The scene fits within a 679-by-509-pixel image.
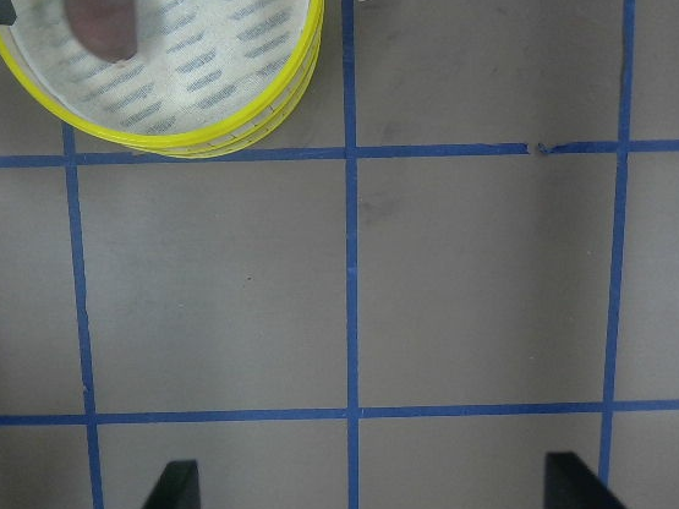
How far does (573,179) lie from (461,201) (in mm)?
99

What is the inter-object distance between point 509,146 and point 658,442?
0.317 meters

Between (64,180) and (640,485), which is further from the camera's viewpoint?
(640,485)

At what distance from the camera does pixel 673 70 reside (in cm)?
48.5

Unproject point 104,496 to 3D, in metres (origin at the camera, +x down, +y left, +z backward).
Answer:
(0.231, 0.224, -0.534)

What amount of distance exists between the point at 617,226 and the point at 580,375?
0.140 metres

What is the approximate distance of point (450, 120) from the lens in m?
0.489

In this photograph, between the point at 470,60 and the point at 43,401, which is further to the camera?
the point at 43,401

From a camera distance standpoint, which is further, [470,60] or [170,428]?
[170,428]

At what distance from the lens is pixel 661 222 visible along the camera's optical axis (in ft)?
1.662

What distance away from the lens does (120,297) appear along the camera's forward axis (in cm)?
50.6

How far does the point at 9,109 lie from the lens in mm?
479

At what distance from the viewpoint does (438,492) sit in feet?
1.774

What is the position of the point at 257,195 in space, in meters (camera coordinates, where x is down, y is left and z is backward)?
(-0.052, 0.072, -0.495)

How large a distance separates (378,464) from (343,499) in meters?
0.049

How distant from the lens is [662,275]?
1.688 feet

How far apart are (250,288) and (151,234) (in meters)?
0.099

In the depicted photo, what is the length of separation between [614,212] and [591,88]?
0.110 m

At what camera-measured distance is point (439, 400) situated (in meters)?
0.527

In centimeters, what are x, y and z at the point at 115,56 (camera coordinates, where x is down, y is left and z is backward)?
(-13.8, 15.6, -39.2)

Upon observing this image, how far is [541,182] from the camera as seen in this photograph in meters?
0.499
